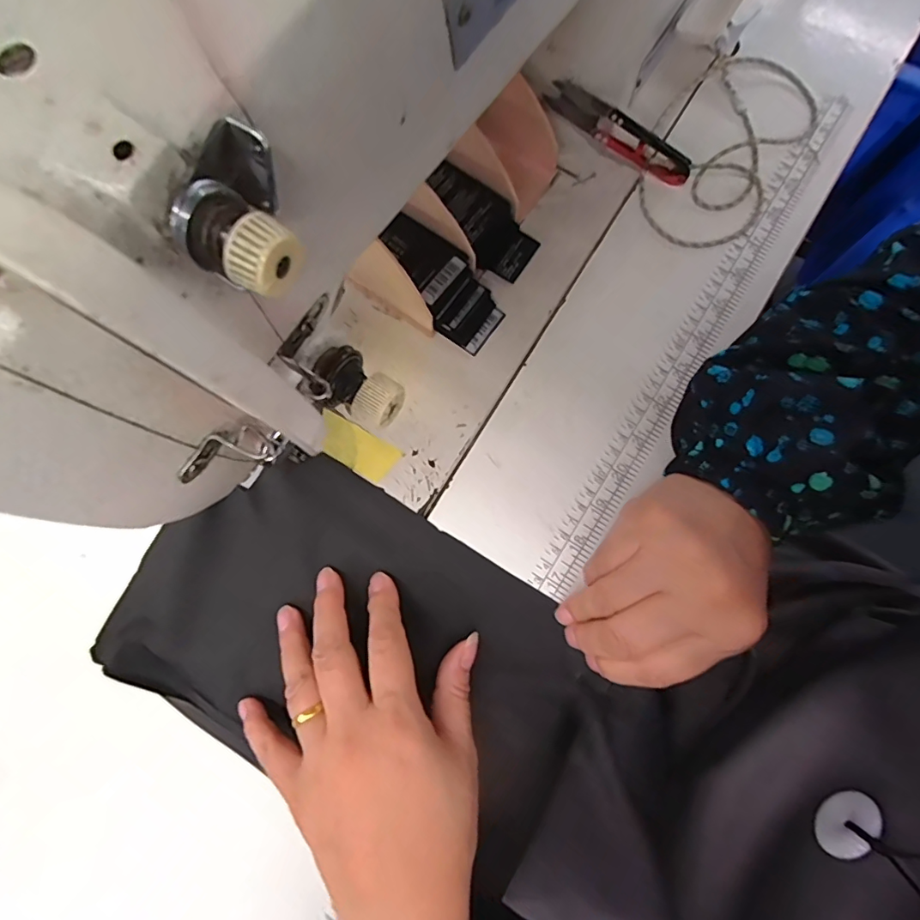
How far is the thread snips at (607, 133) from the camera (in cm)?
31.1
